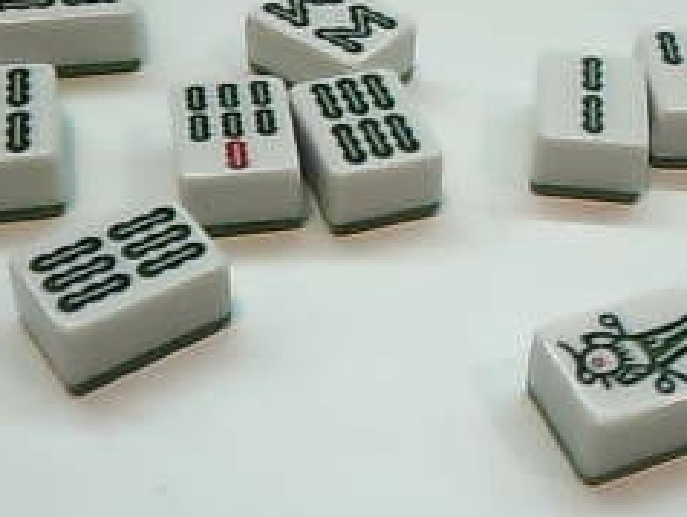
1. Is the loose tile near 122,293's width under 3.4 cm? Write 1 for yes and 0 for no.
0
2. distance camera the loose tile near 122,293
around 31 cm
